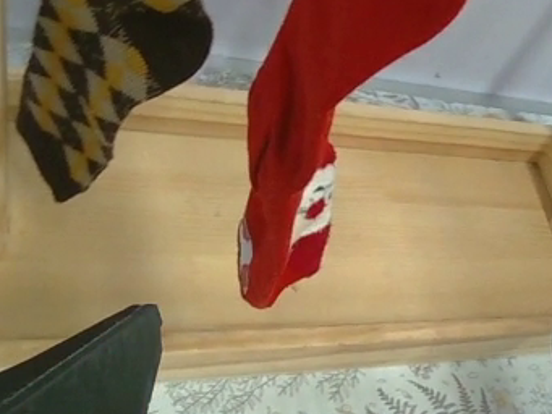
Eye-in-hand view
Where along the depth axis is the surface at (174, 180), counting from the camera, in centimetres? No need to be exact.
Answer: About 59 cm.
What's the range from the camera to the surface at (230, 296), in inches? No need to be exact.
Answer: About 21 in.
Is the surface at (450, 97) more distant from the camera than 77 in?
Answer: Nope.
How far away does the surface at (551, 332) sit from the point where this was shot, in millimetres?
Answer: About 559 mm.
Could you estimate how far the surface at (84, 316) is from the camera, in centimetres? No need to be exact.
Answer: About 50 cm.
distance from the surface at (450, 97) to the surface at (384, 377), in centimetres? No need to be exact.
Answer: About 38 cm.
